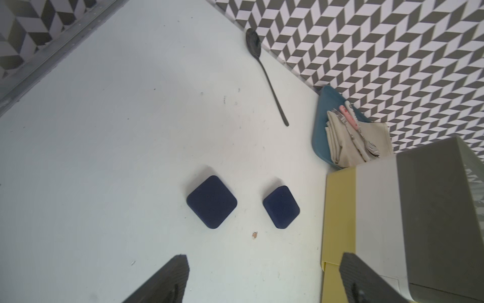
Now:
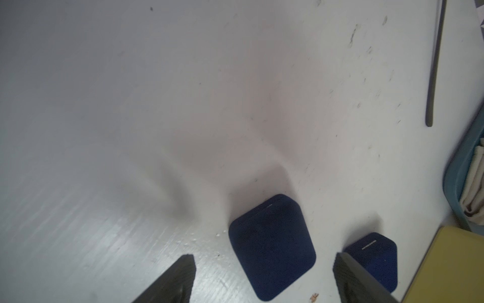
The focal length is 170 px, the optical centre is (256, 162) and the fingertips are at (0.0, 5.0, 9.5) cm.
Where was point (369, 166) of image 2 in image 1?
[260, 153]
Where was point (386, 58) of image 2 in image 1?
[246, 104]
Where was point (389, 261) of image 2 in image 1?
[285, 195]
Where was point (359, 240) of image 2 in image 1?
[270, 193]
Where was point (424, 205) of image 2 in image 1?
[307, 166]
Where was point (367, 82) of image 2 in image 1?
[241, 116]
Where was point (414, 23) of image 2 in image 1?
[255, 86]
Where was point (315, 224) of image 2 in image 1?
[239, 190]
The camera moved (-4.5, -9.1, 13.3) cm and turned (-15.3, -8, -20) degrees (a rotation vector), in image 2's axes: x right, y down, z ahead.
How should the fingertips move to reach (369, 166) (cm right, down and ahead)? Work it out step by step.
In image 1: (260, 153)
Lens distortion: small
Corrected for the turn = (260, 153) rotated by (15.3, 8, 20) degrees = (296, 112)
Disparity in x = 296 - 369 = -73 px
Pixels from centre = 296 - 256 = 40 px
Depth = (focal length · move right - pixels from centre · move ahead) / disparity = (170 · (-4.5) - 40 · 13.3) / (-73) = (-765 - 532) / (-73) = -1297 / (-73) = 17.8 cm
Right of the camera = (x - centre x) · depth / focal length = (369 - 256) · 17.8 / 170 = 11.8 cm
Down from the camera = (y - centre y) · depth / focal length = (166 - 162) · 17.8 / 170 = 0.4 cm
From the fingertips = (right, down, depth) - fingertips = (11.8, 0.4, 17.8) - (0.0, 5.0, 9.5) = (11.8, -4.6, 8.3) cm
Between the fingers? no
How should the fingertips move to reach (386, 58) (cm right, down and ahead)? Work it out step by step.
In image 1: (246, 104)
Lens distortion: small
Corrected for the turn = (246, 104) rotated by (15.3, 8, 20) degrees = (302, 51)
Disparity in x = 302 - 386 = -84 px
Pixels from centre = 302 - 256 = 46 px
Depth = (focal length · move right - pixels from centre · move ahead) / disparity = (170 · (-4.5) - 46 · 13.3) / (-84) = (-765 - 611.8) / (-84) = -1376.8 / (-84) = 16.4 cm
Right of the camera ≈ 12.5 cm
Down from the camera ≈ -9.5 cm
From the fingertips = (right, down, depth) - fingertips = (12.5, -9.5, 16.4) - (0.0, 5.0, 9.5) = (12.5, -14.5, 6.9) cm
Between the fingers? no
